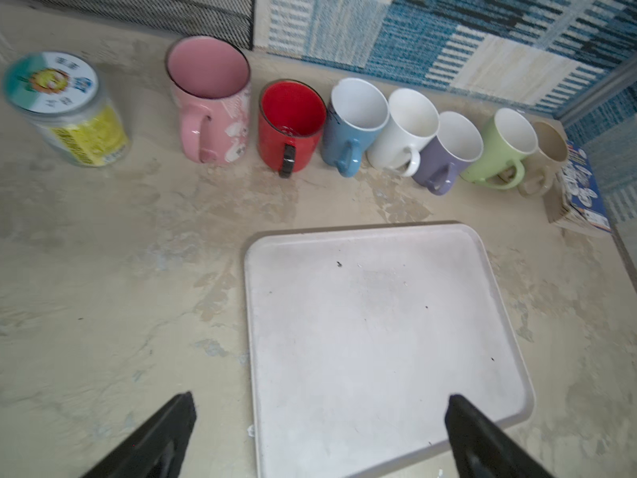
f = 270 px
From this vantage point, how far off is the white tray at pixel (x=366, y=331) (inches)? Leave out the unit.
13.9

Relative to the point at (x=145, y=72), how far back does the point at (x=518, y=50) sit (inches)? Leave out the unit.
5.3

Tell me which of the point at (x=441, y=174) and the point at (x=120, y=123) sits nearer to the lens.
point at (x=120, y=123)

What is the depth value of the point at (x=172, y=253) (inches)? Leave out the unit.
12.8

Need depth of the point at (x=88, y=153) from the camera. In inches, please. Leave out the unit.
12.3

